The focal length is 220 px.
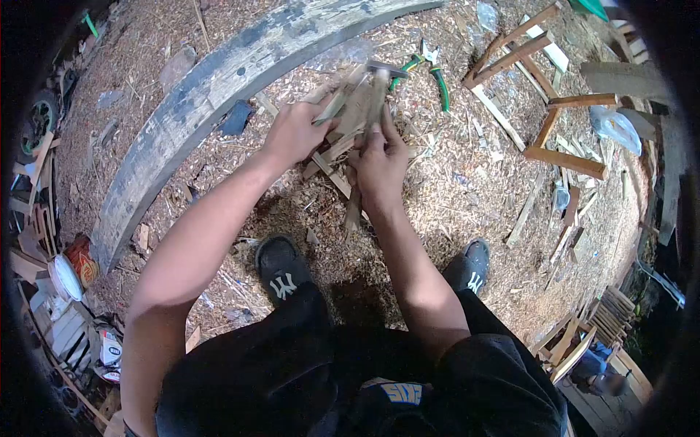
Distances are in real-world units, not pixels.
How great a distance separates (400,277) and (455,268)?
26.7cm

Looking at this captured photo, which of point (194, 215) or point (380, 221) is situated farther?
point (380, 221)

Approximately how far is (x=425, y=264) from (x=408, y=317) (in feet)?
0.29

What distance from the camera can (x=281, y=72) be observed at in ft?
1.07

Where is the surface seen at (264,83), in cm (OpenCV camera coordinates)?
(-16.1, -25.9, 32.4)

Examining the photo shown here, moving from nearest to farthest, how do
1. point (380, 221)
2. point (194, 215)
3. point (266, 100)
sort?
point (194, 215) < point (380, 221) < point (266, 100)

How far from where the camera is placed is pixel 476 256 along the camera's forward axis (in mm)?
477

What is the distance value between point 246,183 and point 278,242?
225 millimetres

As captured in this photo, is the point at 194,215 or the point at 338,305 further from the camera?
the point at 338,305

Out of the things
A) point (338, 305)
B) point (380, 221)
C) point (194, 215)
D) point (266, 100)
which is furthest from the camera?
point (338, 305)

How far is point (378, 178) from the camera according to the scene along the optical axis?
0.27 metres

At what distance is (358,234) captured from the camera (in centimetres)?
46.6

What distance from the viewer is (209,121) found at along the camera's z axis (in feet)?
0.99

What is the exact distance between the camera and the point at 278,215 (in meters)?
0.44

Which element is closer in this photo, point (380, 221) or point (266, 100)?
point (380, 221)

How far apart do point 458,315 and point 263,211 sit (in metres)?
0.40

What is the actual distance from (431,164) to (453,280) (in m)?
0.28

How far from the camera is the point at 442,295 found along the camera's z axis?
295 mm

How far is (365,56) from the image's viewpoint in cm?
33.7

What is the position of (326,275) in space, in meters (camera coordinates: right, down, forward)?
(-0.061, 0.114, 0.497)

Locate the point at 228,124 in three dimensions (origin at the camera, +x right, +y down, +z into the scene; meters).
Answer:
(-0.229, -0.185, 0.333)

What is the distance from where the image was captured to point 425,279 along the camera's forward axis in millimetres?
294

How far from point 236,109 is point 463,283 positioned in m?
0.60
